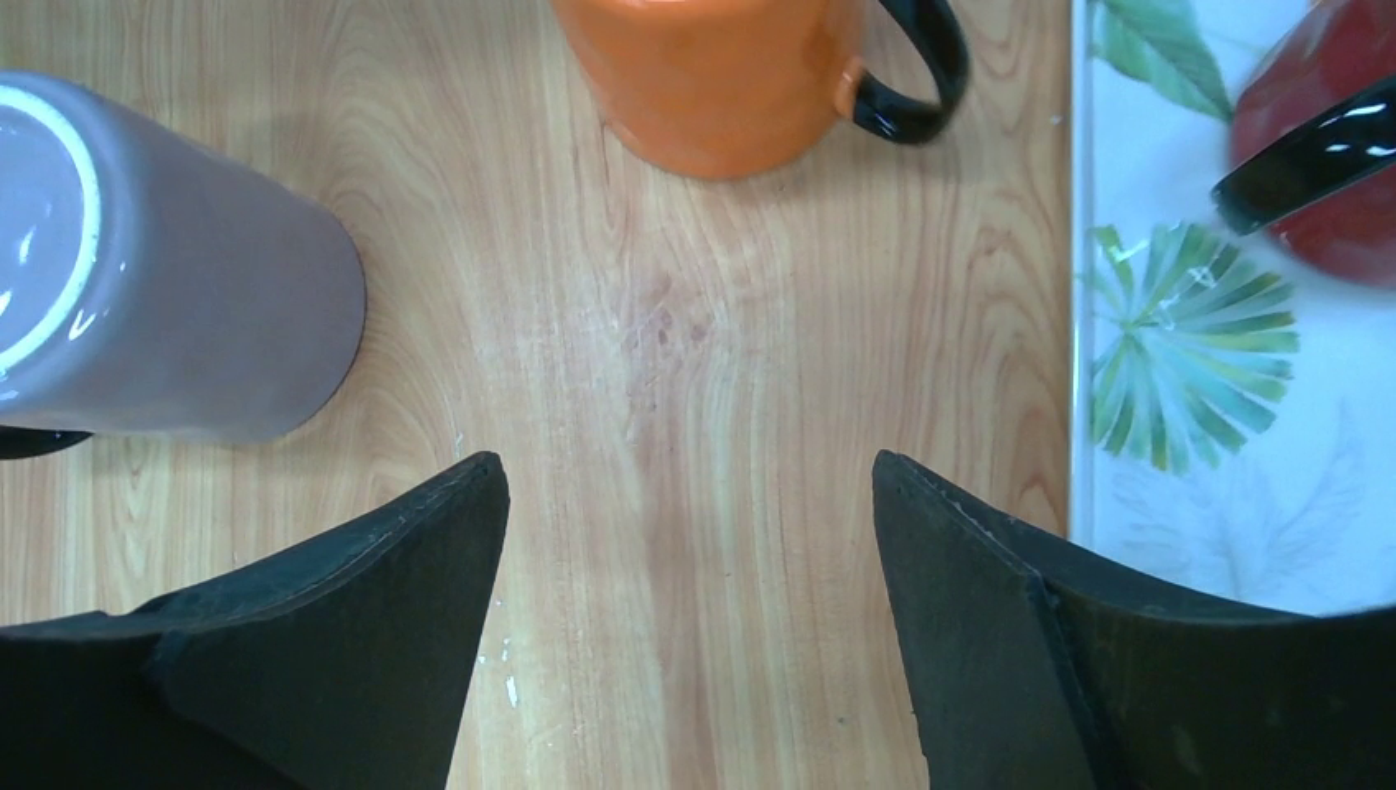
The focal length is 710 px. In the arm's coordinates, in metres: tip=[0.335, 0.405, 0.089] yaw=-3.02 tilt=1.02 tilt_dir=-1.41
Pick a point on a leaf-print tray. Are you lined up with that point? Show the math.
Leaf-print tray: pixel (1233, 420)
Going straight down, the gripper lands at: (689, 481)
Gap right in the picture ≈ 0.153 m
Gap up in the picture ≈ 0.016 m
Picture right, in the arm's axes = (cos(yaw), sin(yaw)) = (cos(-3.02), sin(-3.02)) = (-0.993, -0.121)
Picture up, in the arm's axes = (-sin(yaw), cos(yaw)) = (0.121, -0.993)
Move = gap right · picture right + gap up · picture up = 0.153 · (-0.993, -0.121) + 0.016 · (0.121, -0.993) = (-0.150, -0.034) m
New position = tip + move = (0.335, 0.405) + (-0.150, -0.034) = (0.185, 0.371) m
Length of the move = √((-0.150)² + (-0.034)²) = 0.154 m
Lined up (within 0.02 m)? 0.154 ≥ 0.02, so no
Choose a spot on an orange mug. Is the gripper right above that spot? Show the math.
Orange mug: pixel (725, 78)
Going straight down, the gripper lands at: (689, 481)
Gap right in the picture ≈ 0.013 m
Gap up in the picture ≈ 0.101 m
Picture right, in the arm's axes = (cos(yaw), sin(yaw)) = (cos(-3.02), sin(-3.02)) = (-0.993, -0.121)
Picture up, in the arm's axes = (-sin(yaw), cos(yaw)) = (0.121, -0.993)
Move = gap right · picture right + gap up · picture up = 0.013 · (-0.993, -0.121) + 0.101 · (0.121, -0.993) = (-0.001, -0.102) m
New position = tip + move = (0.335, 0.405) + (-0.001, -0.102) = (0.334, 0.303) m
Length of the move = √((-0.001)² + (-0.102)²) = 0.102 m
Lined up (within 0.02 m)? 0.102 ≥ 0.02, so no
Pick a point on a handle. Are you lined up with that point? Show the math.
Handle: pixel (1326, 155)
Going straight down, the gripper lands at: (689, 481)
Gap right in the picture ≈ 0.127 m
Gap up in the picture ≈ 0.059 m
Picture right, in the arm's axes = (cos(yaw), sin(yaw)) = (cos(-3.02), sin(-3.02)) = (-0.993, -0.121)
Picture up, in the arm's axes = (-sin(yaw), cos(yaw)) = (0.121, -0.993)
Move = gap right · picture right + gap up · picture up = 0.127 · (-0.993, -0.121) + 0.059 · (0.121, -0.993) = (-0.119, -0.074) m
New position = tip + move = (0.335, 0.405) + (-0.119, -0.074) = (0.216, 0.331) m
Length of the move = √((-0.119)² + (-0.074)²) = 0.140 m
Lined up (within 0.02 m)? 0.140 ≥ 0.02, so no
